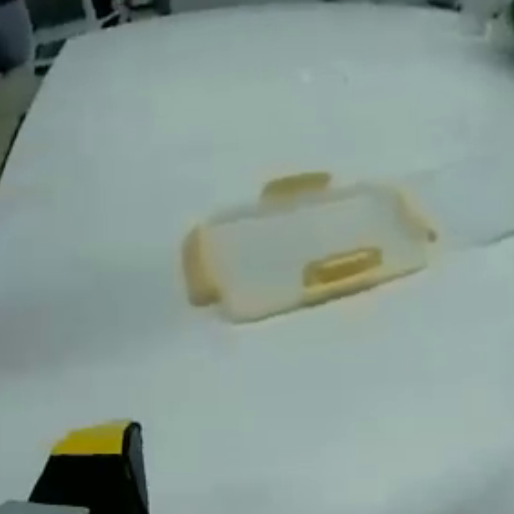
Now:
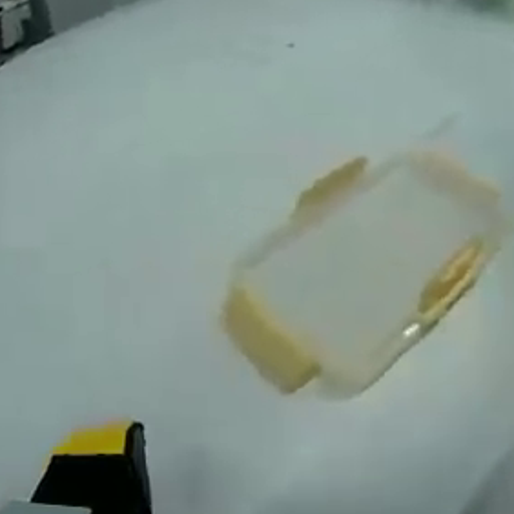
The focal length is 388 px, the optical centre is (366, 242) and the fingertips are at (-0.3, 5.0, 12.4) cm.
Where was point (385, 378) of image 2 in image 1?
[264, 322]
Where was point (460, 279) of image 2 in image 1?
[350, 275]
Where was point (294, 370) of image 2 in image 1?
[202, 294]
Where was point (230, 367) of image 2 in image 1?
[168, 278]
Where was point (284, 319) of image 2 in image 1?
[217, 262]
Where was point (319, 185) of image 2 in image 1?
[287, 180]
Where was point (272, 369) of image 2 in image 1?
[192, 288]
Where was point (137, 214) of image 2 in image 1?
[165, 168]
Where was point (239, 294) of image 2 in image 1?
[199, 238]
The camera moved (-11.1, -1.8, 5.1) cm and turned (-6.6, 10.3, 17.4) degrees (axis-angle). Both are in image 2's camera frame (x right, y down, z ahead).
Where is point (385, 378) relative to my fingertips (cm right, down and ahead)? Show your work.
Same point in image 1: (264, 322)
Lens distortion: small
With the camera's turn undone = (264, 322) rotated by (6.6, -10.3, -17.4) degrees = (213, 319)
Parallax in x = 213 − 385 = -172 px
Pixels from centre = 213 − 366 = -153 px
Depth = (focal length × move right − pixels from centre × move ahead) ÷ parallax = (388 × (-11.1) − (-153) × 5.1) ÷ (-172) = (-4306.8 − (-780.3)) ÷ (-172) = -3526.5 ÷ (-172) = 20.5 cm
Right of the camera ≈ 1.1 cm
Down from the camera ≈ 7.5 cm
Offset = (right, down, depth) − fingertips = (1.1, 7.5, 20.5) − (-0.3, 5.0, 12.4) = (1.4, 2.5, 8.1) cm
Between the fingers? no
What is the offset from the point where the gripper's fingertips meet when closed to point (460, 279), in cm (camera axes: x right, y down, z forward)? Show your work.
Same point in image 1: (350, 275)
Lens distortion: small
With the camera's turn undone = (350, 275) rotated by (6.6, -10.3, -17.4) degrees = (284, 245)
Parallax in x = 284 − 460 = -176 px
Pixels from centre = 284 − 366 = -82 px
Depth = (focal length × move right − pixels from centre × move ahead) ÷ parallax = (388 × (-11.1) − (-82) × 5.1) ÷ (-176) = (-4306.8 − (-418.2)) ÷ (-176) = -3888.6 ÷ (-176) = 22.1 cm
Right of the camera ≈ 5.5 cm
Down from the camera ≈ 2.2 cm
Offset = (right, down, depth) − fingertips = (5.5, 2.2, 22.1) − (-0.3, 5.0, 12.4) = (5.8, -2.8, 9.7) cm
Between the fingers? no
